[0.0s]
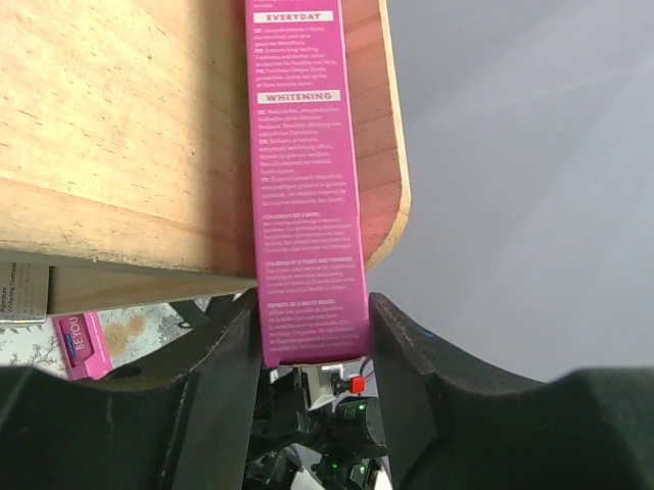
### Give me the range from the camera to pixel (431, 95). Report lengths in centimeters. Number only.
72.1

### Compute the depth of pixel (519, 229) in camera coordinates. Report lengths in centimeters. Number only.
69.3

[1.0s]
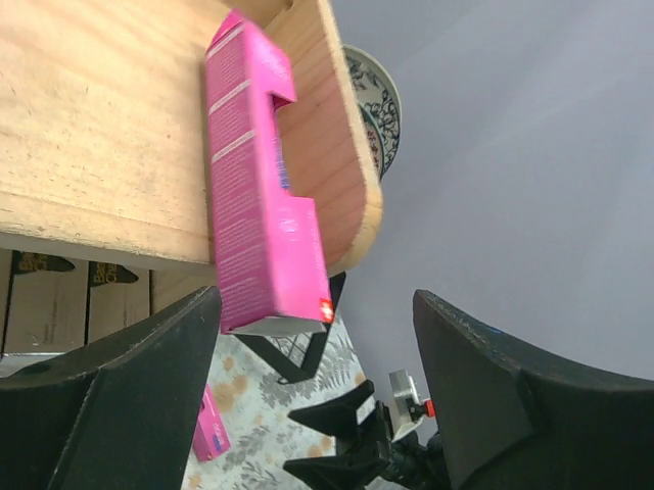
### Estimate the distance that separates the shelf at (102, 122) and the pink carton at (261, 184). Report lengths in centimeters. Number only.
7.0

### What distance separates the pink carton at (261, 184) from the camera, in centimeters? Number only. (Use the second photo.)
16.5

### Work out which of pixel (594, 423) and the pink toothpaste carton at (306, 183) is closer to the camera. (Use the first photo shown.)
pixel (594, 423)

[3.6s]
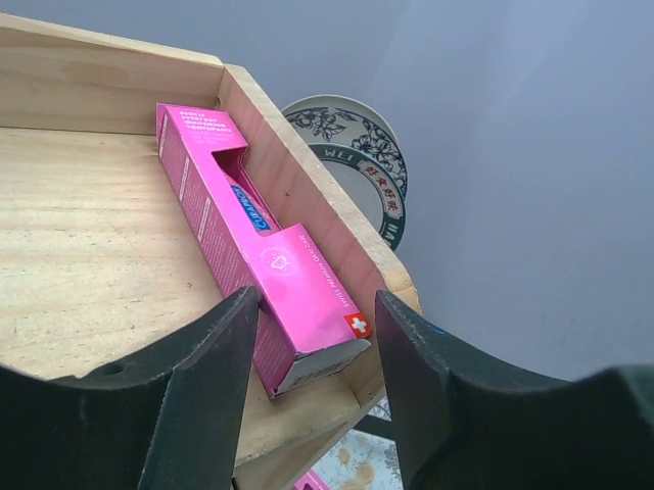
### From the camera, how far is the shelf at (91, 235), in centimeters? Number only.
17.5

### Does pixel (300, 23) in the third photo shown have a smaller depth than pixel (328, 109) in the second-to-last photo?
No

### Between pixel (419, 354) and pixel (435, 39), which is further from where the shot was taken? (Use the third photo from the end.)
pixel (435, 39)

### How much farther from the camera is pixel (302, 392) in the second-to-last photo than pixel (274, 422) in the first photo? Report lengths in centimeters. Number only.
30.8

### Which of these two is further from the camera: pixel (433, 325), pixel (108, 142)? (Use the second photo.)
pixel (108, 142)

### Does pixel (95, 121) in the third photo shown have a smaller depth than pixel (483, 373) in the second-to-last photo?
No

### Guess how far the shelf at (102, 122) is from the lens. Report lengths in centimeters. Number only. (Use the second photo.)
16.3

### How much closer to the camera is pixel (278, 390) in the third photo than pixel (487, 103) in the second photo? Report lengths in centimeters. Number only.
58.1

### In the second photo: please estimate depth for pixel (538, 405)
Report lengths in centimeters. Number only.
6.4

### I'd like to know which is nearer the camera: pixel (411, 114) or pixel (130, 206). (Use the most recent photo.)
pixel (130, 206)

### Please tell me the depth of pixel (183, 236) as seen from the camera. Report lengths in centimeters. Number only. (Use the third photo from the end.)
11.9

